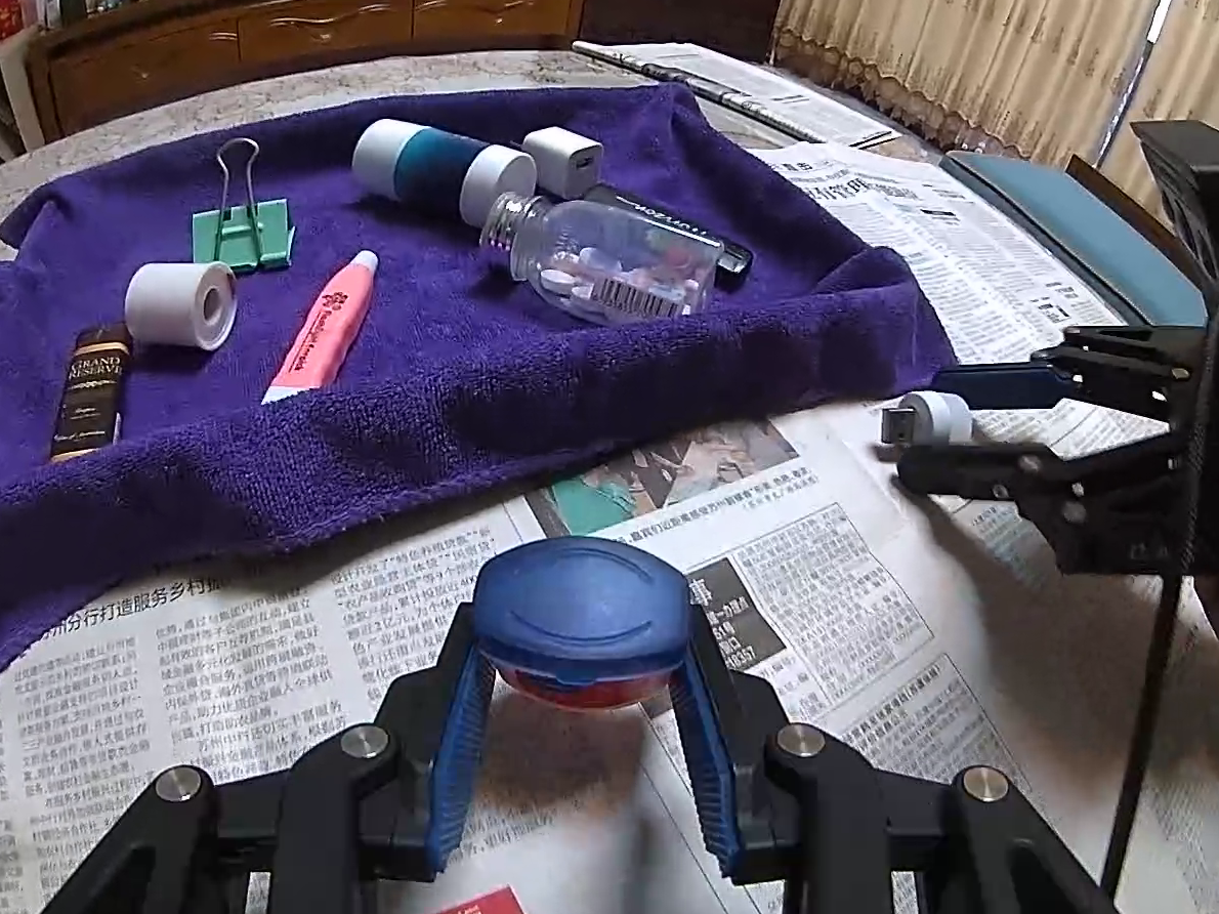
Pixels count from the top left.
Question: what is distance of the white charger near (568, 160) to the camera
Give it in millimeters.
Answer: about 258 millimeters

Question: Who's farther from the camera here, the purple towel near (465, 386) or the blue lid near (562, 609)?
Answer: the purple towel

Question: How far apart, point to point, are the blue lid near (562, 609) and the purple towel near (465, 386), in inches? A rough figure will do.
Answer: about 3 inches

